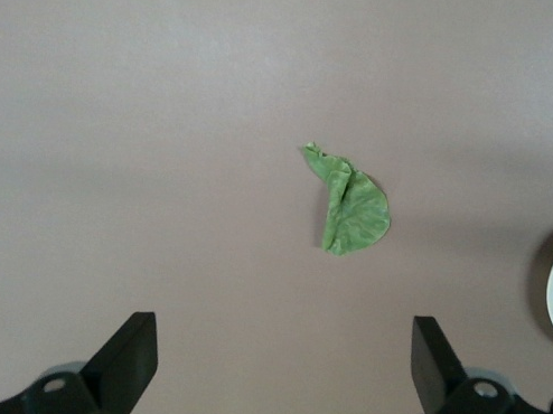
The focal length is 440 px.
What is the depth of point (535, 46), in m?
0.488
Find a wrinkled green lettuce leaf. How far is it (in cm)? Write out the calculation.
Location: (357, 214)
Edges: (341, 157), (359, 249)
Apparent size = √((359 − 341)² + (249 − 157)²) = 94 px
Physical size ≈ 11.9 cm
Depth = focal length × physical size / apparent size = 440 × 11.9 / 94 = 55.7 cm
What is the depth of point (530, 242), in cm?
52.5
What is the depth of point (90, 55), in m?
0.547
